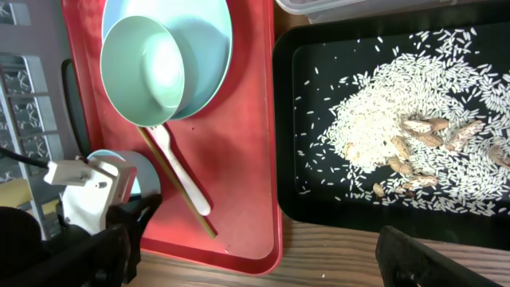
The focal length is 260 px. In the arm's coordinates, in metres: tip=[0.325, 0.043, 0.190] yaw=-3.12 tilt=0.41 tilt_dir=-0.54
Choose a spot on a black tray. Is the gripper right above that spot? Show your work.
Black tray: at (307, 48)
Going straight down, the gripper lands at: (316, 138)
Offset right in the picture ~ -0.014 m
Offset up in the picture ~ 0.092 m
Picture right, in the arm's axes = (cos(yaw), sin(yaw)) = (cos(-3.12), sin(-3.12)) = (-1.000, -0.022)
Picture up, in the arm's axes = (-sin(yaw), cos(yaw)) = (0.022, -1.000)
Move = offset right * picture right + offset up * picture up = -0.014 * (-1.000, -0.022) + 0.092 * (0.022, -1.000) = (0.016, -0.092) m
Target = tip + move = (0.325, 0.043) + (0.016, -0.092) = (0.341, -0.049) m
Length of the move = sqrt(0.016**2 + (-0.092)**2) = 0.093 m
Lined up (within 0.02 m)? 0.093 >= 0.02, so no
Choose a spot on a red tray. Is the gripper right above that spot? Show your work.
Red tray: at (224, 139)
Going straight down, the gripper lands at: (316, 138)
Offset right in the picture ~ -0.110 m
Offset up in the picture ~ -0.009 m
Picture right, in the arm's axes = (cos(yaw), sin(yaw)) = (cos(-3.12), sin(-3.12)) = (-1.000, -0.022)
Picture up, in the arm's axes = (-sin(yaw), cos(yaw)) = (0.022, -1.000)
Move = offset right * picture right + offset up * picture up = -0.110 * (-1.000, -0.022) + (-0.009) * (0.022, -1.000) = (0.110, 0.011) m
Target = tip + move = (0.325, 0.043) + (0.110, 0.011) = (0.435, 0.054) m
Length of the move = sqrt(0.110**2 + 0.011**2) = 0.111 m
Lined up (within 0.02 m)? 0.111 >= 0.02, so no
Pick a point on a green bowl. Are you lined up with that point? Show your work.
Green bowl: at (142, 66)
Going straight down, the gripper lands at: (316, 138)
Offset right in the picture ~ -0.222 m
Offset up in the picture ~ 0.079 m
Picture right, in the arm's axes = (cos(yaw), sin(yaw)) = (cos(-3.12), sin(-3.12)) = (-1.000, -0.022)
Picture up, in the arm's axes = (-sin(yaw), cos(yaw)) = (0.022, -1.000)
Move = offset right * picture right + offset up * picture up = -0.222 * (-1.000, -0.022) + 0.079 * (0.022, -1.000) = (0.224, -0.074) m
Target = tip + move = (0.325, 0.043) + (0.224, -0.074) = (0.549, -0.031) m
Length of the move = sqrt(0.224**2 + (-0.074)**2) = 0.236 m
Lined up (within 0.02 m)? 0.236 >= 0.02, so no
